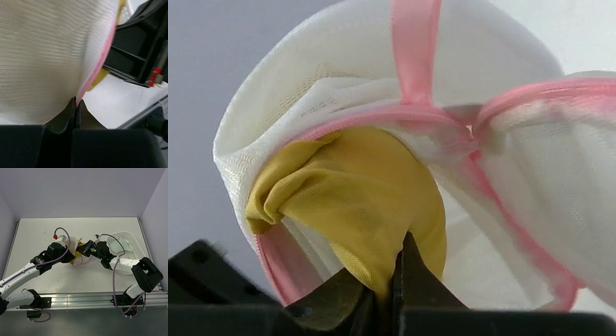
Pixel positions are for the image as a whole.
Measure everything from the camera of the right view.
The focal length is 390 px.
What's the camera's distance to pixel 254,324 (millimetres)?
33 millimetres.
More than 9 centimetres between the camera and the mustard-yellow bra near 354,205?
Yep.
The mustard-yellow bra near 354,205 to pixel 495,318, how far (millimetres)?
83 millimetres.
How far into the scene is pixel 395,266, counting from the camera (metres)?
0.106 metres.
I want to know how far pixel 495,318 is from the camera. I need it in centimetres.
3.2 centimetres.
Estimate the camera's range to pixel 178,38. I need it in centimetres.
60.8 centimetres.
